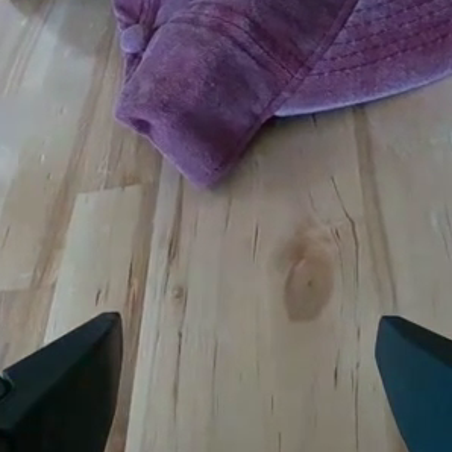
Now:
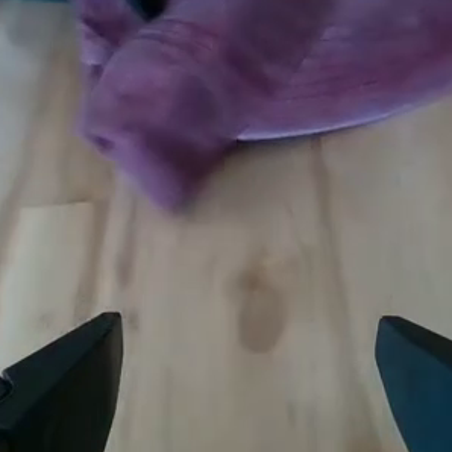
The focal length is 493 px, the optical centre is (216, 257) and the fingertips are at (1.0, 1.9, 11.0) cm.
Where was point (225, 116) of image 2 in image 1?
[260, 93]
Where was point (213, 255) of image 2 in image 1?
[257, 229]
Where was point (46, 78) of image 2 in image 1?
[97, 71]
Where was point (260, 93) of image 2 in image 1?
[294, 68]
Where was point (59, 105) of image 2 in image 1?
[108, 95]
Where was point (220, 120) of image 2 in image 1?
[255, 97]
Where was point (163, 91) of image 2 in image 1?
[196, 72]
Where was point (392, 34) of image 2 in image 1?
out of view
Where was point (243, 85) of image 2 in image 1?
[277, 62]
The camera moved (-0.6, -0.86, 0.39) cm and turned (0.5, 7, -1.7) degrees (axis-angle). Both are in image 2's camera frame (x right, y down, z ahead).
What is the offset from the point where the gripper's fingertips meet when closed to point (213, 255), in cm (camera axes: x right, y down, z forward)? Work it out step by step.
In image 1: (257, 229)
Lens distortion: small
With the camera's turn undone = (257, 229) rotated by (-0.5, -7, 1.7) degrees = (197, 234)
Parallax in y = 234 - 255 = -21 px
Pixels from centre = 234 - 257 = -23 px
Depth = (focal length × move down - pixels from centre × move ahead) / parallax = (493 × (-0.86) - (-23) × 0.39) / (-21) = (-423.98 - (-8.97)) / (-21) = -415.01 / (-21) = 19.8 cm
Right of the camera = (x - centre x) × depth / focal length = (213 - 216) × 19.8 / 493 = -0.1 cm
Down from the camera = (y - centre y) × depth / focal length = (255 - 257) × 19.8 / 493 = -0.1 cm
Offset = (right, down, depth) - fingertips = (-0.1, -0.1, 19.8) - (1.0, 1.9, 11.0) = (-1.1, -2.0, 8.8) cm
Between the fingers? no
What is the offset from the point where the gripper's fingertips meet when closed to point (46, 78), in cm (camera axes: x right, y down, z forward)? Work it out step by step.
In image 1: (97, 71)
Lens distortion: small
With the camera's turn undone = (97, 71) rotated by (-0.5, -7, 1.7) degrees = (37, 65)
Parallax in y = 65 - 78 = -13 px
Pixels from centre = 65 - 257 = -192 px
Depth = (focal length × move down - pixels from centre × move ahead) / parallax = (493 × (-0.86) - (-192) × 0.39) / (-13) = (-423.98 - (-74.88)) / (-13) = -349.1 / (-13) = 26.9 cm
Right of the camera = (x - centre x) × depth / focal length = (46 - 216) × 26.9 / 493 = -9.3 cm
Down from the camera = (y - centre y) × depth / focal length = (78 - 257) × 26.9 / 493 = -9.8 cm
Offset = (right, down, depth) - fingertips = (-9.3, -9.8, 26.9) - (1.0, 1.9, 11.0) = (-10.3, -11.7, 15.9) cm
Between the fingers? no
